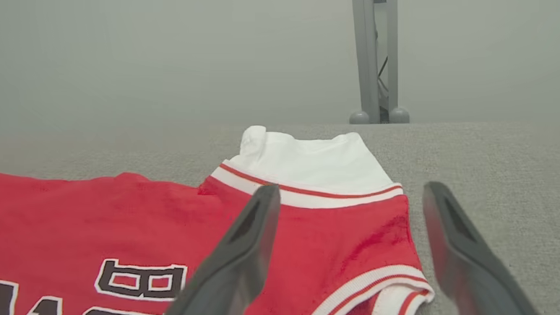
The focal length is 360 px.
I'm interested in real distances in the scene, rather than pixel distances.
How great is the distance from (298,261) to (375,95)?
0.509 m

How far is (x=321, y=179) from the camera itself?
0.281 meters

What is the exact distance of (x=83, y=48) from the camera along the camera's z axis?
2.490ft

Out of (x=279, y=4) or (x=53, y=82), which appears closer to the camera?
(x=279, y=4)

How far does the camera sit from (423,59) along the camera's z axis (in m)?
0.603

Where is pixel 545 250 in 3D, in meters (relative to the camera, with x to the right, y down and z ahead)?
(0.162, 0.058, 0.193)

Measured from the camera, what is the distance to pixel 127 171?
384 mm

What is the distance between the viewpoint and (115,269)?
0.256 metres

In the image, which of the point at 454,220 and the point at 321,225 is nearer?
the point at 454,220

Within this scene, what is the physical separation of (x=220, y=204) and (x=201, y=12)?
48.5 centimetres

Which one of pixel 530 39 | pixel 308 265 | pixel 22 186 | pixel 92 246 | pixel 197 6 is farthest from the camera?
pixel 197 6

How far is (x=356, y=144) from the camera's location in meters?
0.317

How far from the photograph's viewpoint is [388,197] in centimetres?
24.1

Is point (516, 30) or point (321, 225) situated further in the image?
point (516, 30)

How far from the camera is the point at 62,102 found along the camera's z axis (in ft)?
2.760

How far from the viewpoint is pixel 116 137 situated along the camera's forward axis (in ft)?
1.564

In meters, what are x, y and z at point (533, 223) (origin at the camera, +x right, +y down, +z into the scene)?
(0.169, 0.045, 0.212)

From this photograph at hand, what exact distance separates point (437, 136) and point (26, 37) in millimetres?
806

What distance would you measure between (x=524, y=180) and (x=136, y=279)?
0.937 ft

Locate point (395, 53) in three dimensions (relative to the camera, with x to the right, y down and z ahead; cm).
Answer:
(20.4, -18.7, 61.4)

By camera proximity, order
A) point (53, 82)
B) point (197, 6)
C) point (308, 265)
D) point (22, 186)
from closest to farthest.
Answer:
point (308, 265) < point (22, 186) < point (197, 6) < point (53, 82)

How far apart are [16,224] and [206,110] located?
0.474 m

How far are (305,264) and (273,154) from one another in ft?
0.397
